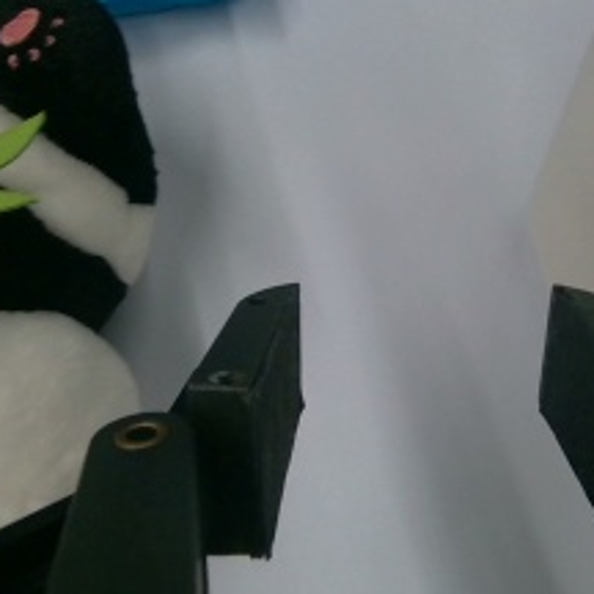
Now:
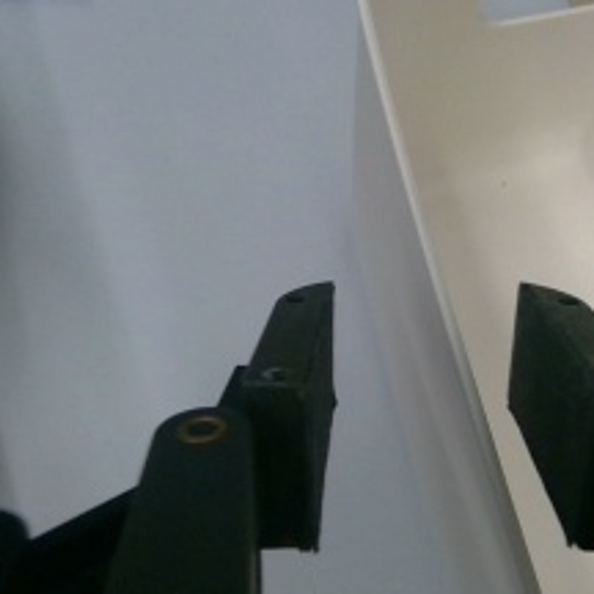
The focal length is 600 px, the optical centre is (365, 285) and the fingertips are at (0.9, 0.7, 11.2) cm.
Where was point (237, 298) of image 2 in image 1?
[414, 292]
